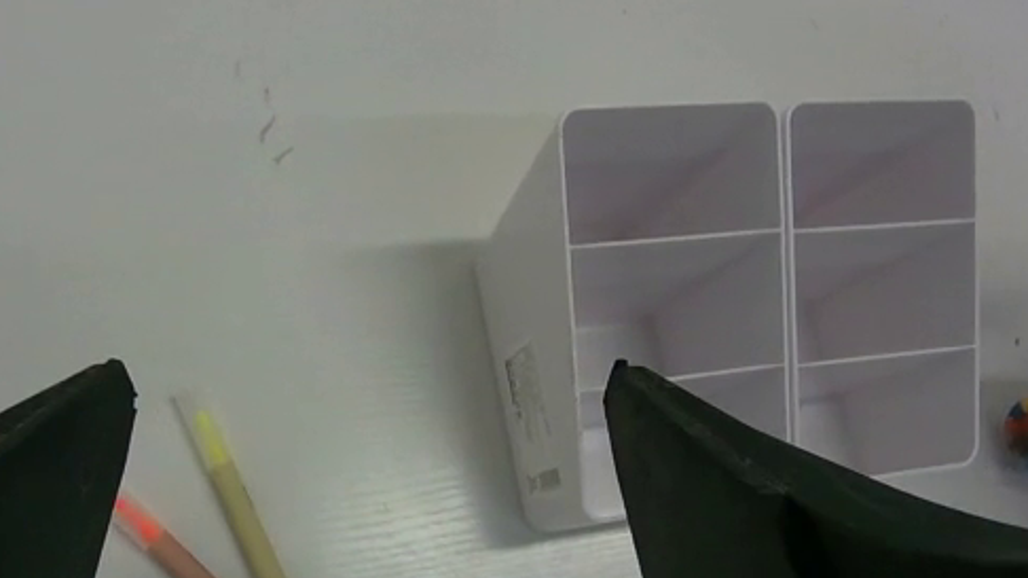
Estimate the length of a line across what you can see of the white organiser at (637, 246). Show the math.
True span ≈ 21.4 cm
Edge pixels: (487, 323), (975, 300)
Span in the image = √((975 − 487)² + (323 − 300)²) = 489 px
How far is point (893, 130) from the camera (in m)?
0.346
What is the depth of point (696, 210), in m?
0.379
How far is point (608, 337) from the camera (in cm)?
42.3
